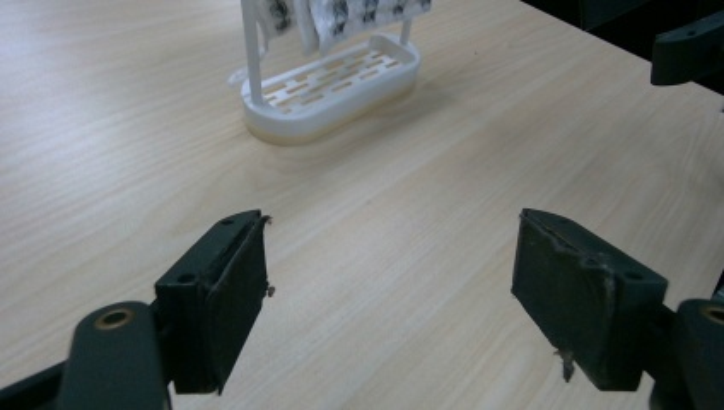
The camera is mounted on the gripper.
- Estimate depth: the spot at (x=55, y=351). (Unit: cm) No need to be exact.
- About 17 centimetres.
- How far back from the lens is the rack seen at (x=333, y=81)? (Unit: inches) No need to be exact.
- About 12 inches.
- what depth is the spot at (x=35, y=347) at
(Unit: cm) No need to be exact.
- About 17 centimetres.
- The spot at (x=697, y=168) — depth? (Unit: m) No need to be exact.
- About 0.31 metres.
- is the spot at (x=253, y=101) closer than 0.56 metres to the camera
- Yes.
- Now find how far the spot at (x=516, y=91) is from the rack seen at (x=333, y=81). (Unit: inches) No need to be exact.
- About 7 inches.
